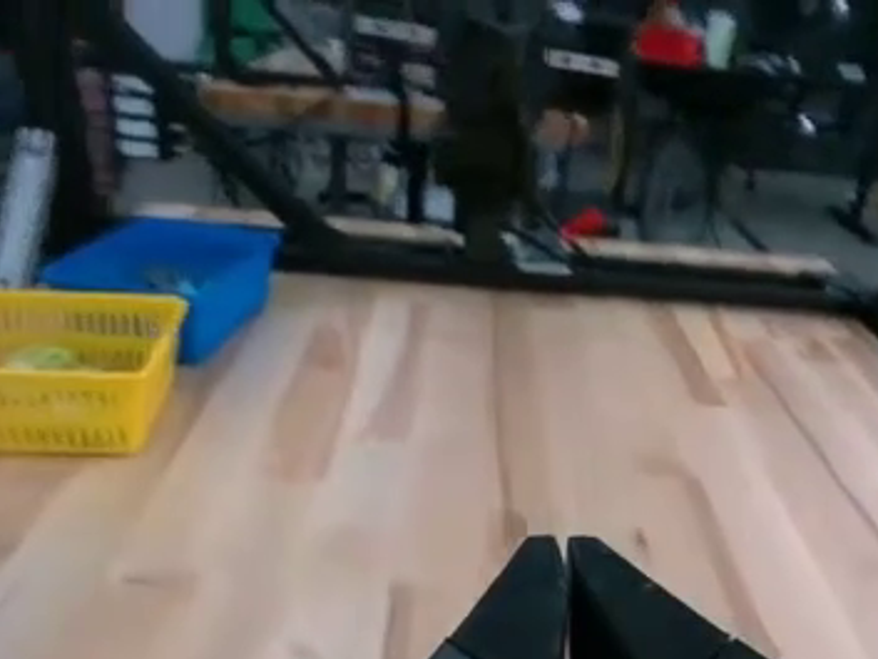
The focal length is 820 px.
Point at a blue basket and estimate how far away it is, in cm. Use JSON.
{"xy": [140, 252], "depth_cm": 65.0}
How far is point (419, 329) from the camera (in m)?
0.64
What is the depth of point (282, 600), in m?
0.37
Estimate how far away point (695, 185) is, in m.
3.84
